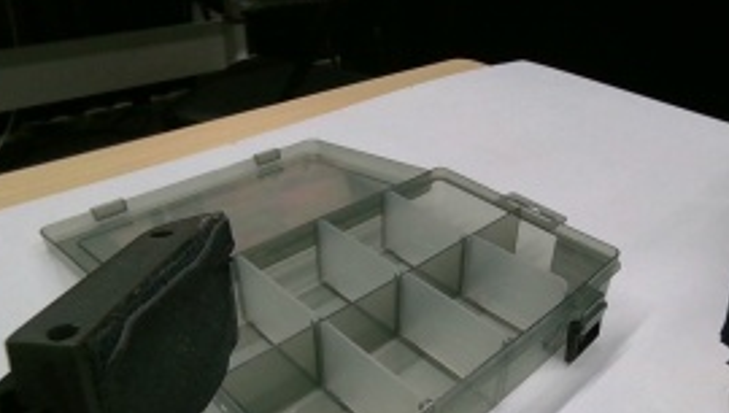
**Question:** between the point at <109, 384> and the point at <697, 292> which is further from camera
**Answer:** The point at <697, 292>.

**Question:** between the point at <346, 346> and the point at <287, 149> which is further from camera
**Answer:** The point at <287, 149>.

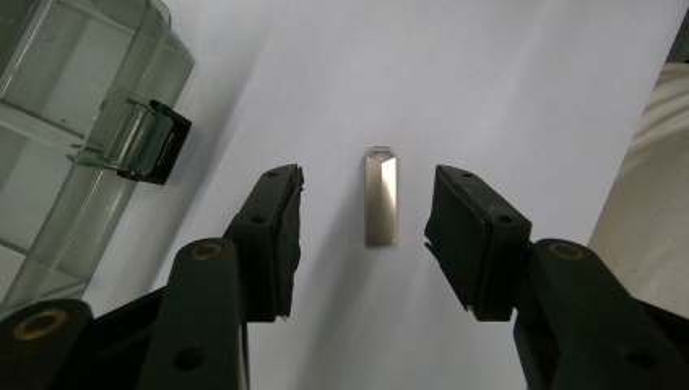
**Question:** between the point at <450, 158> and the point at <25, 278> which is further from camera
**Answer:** The point at <450, 158>.

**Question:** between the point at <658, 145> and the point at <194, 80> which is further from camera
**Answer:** The point at <658, 145>.

